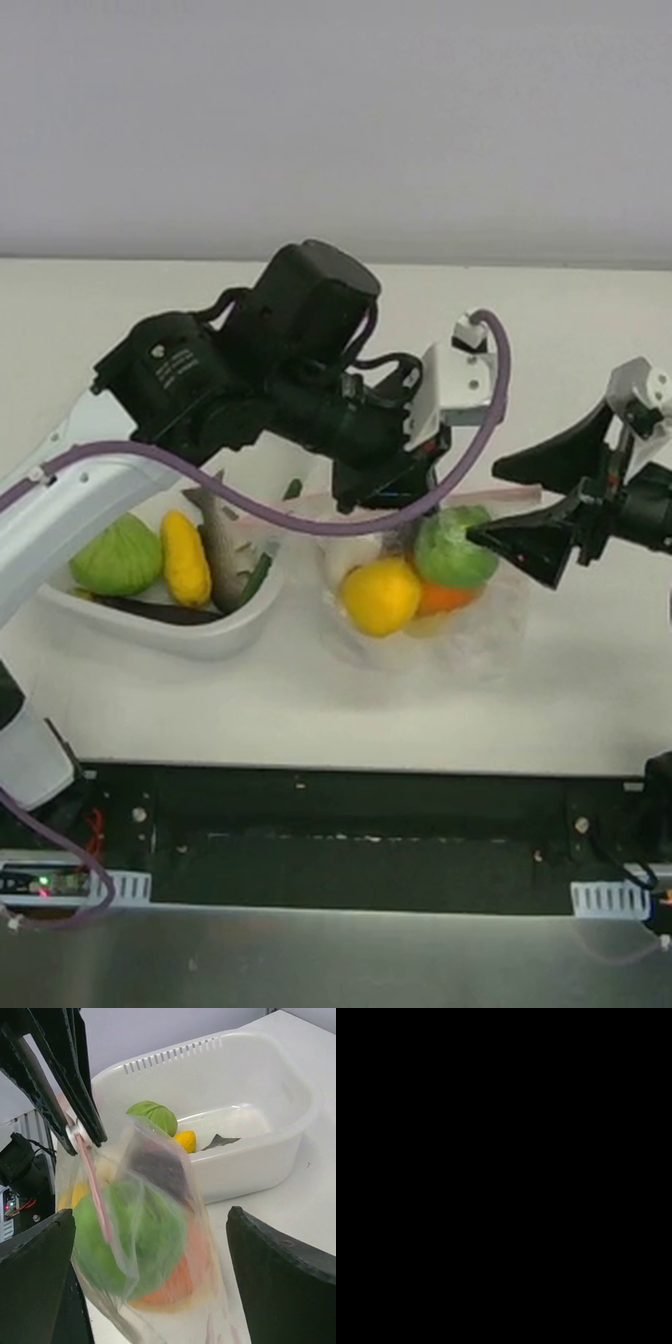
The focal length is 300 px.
> what depth is the tub located at (270,1148) at
a) 22.0 centimetres
b) 37.5 centimetres
b
> Sideways distance, fingertips to the tub located at (270,1148)?
a) right: 14.6 centimetres
b) left: 14.6 centimetres
a
